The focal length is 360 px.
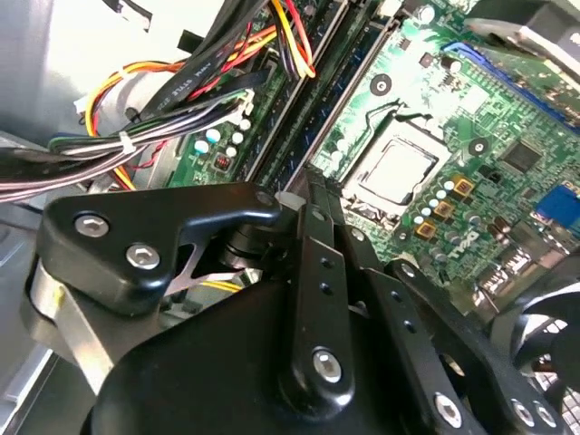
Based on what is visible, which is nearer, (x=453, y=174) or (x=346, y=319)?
(x=346, y=319)

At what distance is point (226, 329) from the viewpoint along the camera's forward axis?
0.225 ft

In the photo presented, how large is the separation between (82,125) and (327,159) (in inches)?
5.98

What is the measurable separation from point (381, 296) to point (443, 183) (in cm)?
16.1

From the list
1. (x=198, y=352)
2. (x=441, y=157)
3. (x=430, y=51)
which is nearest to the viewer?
(x=198, y=352)

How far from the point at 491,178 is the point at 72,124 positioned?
0.851ft

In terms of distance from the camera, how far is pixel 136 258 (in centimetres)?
6.9

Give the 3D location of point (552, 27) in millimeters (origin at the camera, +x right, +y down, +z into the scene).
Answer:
(89, -63, 120)

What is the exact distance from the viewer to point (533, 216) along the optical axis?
0.799 feet

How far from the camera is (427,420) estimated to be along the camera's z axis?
60 millimetres

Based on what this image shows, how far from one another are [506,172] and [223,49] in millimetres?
193

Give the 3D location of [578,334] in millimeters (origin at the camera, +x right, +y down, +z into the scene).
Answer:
(149, 61, 182)

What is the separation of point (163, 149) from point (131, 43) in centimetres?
5.9

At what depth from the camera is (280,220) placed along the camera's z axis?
0.117 m

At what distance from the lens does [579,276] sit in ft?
0.643

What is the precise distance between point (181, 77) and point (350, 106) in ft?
0.329

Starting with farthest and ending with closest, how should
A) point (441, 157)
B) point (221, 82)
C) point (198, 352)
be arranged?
point (441, 157)
point (221, 82)
point (198, 352)

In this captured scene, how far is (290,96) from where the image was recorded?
17.8 centimetres

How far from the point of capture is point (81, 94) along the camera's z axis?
20.9cm

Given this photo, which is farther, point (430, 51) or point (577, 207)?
point (577, 207)

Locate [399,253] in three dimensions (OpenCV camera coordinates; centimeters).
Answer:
(8.0, 2.7, 25.8)

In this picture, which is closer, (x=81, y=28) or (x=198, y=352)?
(x=198, y=352)

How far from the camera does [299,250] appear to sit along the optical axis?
0.311 feet
